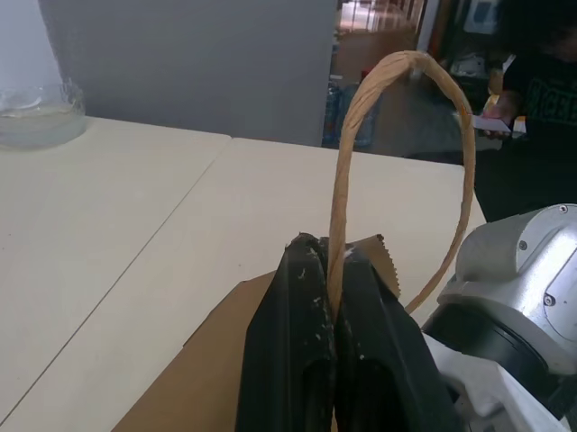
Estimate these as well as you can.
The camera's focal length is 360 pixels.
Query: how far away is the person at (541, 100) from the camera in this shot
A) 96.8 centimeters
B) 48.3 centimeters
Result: A
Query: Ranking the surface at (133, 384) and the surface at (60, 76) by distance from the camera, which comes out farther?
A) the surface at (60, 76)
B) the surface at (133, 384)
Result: A
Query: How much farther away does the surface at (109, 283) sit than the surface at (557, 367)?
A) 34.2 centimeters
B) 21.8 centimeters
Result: B
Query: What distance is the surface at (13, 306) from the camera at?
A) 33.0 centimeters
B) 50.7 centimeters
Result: A
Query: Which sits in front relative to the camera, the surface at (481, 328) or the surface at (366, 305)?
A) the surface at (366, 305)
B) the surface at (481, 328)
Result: A
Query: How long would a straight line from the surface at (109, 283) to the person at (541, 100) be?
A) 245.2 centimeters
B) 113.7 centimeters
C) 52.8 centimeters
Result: B
